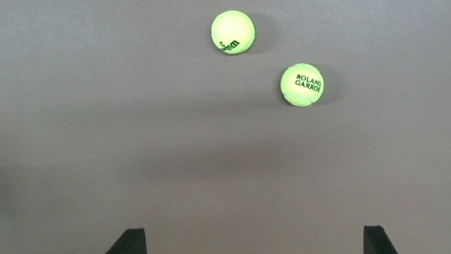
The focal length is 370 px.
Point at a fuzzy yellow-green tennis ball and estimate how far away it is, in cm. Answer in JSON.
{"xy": [232, 26], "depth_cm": 56.1}
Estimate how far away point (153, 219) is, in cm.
67.8
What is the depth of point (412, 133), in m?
0.63
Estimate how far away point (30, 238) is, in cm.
69.9
